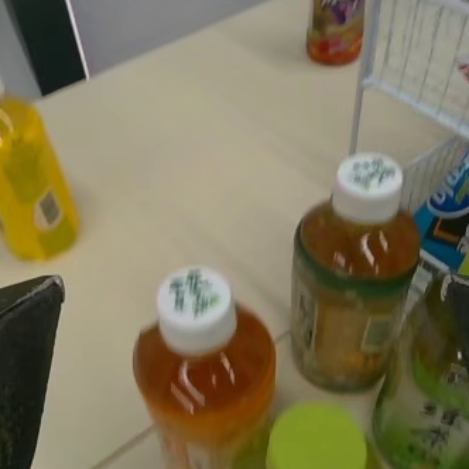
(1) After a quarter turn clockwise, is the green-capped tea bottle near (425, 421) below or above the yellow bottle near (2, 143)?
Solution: Below.
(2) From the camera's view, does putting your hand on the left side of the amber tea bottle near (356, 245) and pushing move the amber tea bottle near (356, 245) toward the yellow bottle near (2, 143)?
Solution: No.
